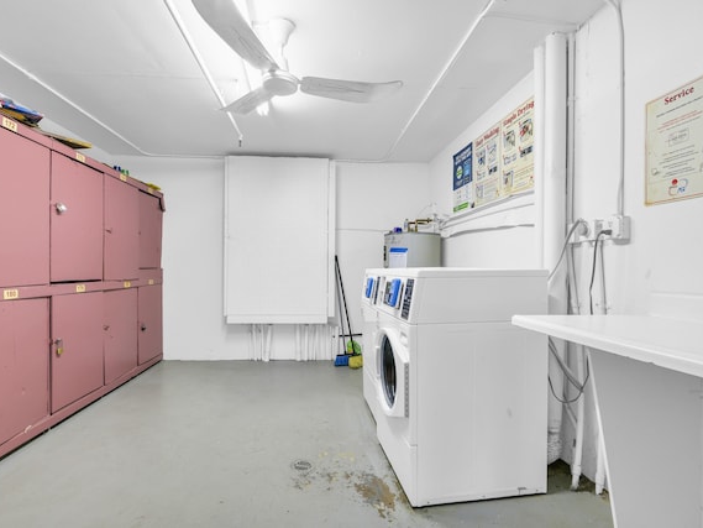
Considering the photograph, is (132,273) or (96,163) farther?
(132,273)

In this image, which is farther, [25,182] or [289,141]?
[289,141]

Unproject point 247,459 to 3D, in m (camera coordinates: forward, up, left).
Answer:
(1.96, -1.10, 0.59)

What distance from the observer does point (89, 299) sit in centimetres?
263

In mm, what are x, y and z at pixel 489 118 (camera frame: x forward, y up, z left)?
(2798, 1144, -1080)

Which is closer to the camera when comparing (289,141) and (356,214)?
(289,141)

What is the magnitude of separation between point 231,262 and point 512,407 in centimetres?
300

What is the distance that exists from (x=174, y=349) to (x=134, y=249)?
1296 mm

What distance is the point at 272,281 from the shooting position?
3793mm

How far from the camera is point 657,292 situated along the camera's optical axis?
1.46 m

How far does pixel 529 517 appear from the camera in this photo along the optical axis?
1.54 meters

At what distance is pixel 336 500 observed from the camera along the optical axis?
63.9 inches

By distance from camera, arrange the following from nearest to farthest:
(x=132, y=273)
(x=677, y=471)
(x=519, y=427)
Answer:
(x=677, y=471) → (x=519, y=427) → (x=132, y=273)

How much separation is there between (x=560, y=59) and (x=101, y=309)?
141 inches

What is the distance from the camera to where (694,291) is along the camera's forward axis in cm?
133

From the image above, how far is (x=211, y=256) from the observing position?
3998 millimetres

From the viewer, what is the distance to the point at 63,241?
2.35 metres

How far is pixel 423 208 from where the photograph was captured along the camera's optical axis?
4212 mm

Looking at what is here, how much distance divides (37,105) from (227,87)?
1.60 m

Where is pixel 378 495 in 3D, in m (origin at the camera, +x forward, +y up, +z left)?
(1.66, -1.09, -0.12)

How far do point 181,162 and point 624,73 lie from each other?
13.0ft

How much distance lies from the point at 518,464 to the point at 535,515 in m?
0.19

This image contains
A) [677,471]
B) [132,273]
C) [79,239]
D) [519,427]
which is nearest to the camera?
[677,471]
